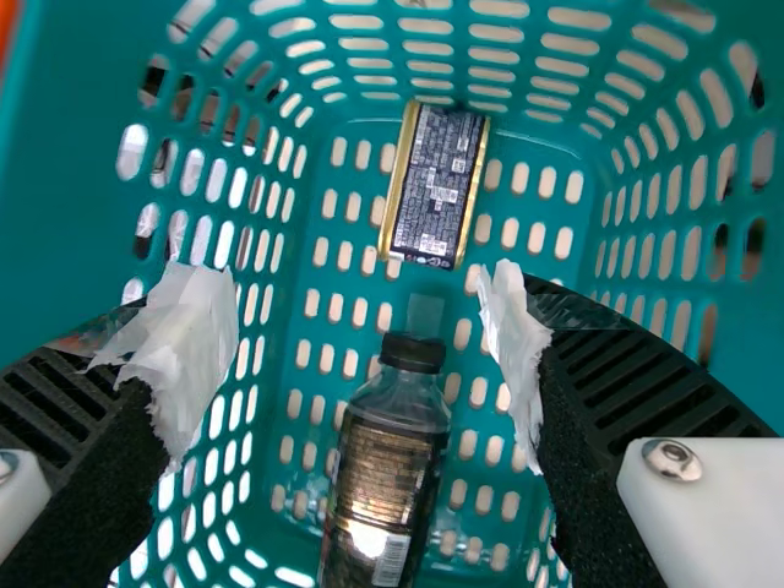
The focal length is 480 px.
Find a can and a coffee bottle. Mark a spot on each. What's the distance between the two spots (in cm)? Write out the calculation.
Can: pixel (435, 184), depth ≈ 27.9 cm
Coffee bottle: pixel (386, 471), depth ≈ 26.1 cm
Offset across the image ≈ 16.3 cm
Depth offset = 27.9 − 26.1 = 1.8 cm
Total distance = √(offset across the image² + depth offset²) = √(16.3² + 1.8²) = 16.4 cm
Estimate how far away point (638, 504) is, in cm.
6.4
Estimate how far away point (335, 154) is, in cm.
33.5
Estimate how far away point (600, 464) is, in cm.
7.2
